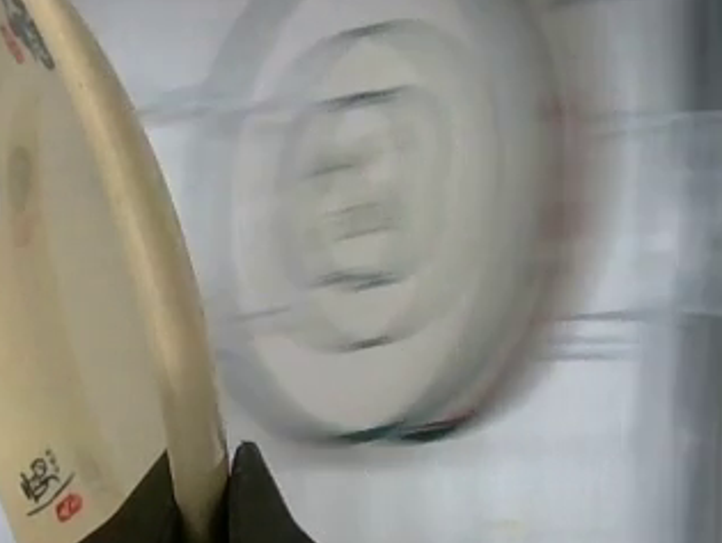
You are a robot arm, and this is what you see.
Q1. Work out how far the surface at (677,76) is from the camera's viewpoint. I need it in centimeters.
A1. 46.1

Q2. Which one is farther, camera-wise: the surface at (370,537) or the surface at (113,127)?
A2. surface at (370,537)

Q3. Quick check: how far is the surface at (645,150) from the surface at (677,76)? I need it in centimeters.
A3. 3.9

